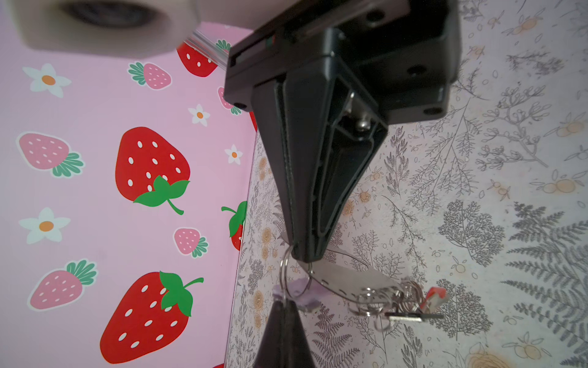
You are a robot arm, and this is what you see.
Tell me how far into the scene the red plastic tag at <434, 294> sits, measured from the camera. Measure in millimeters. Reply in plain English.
The distance between the lens and the red plastic tag at <434, 294> is 253 millimeters.
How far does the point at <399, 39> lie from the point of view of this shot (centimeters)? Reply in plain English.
The camera is separated from the point at <399, 39> by 7.1 centimeters.
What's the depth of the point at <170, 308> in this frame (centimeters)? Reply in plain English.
The range from the camera to the point at <170, 308> is 51.5 centimeters.
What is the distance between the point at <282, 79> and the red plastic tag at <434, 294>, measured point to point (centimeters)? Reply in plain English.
Straight-line distance, the point at <282, 79> to the red plastic tag at <434, 294>: 29.7 centimeters.
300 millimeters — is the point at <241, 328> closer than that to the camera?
no
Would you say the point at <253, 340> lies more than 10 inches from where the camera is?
yes
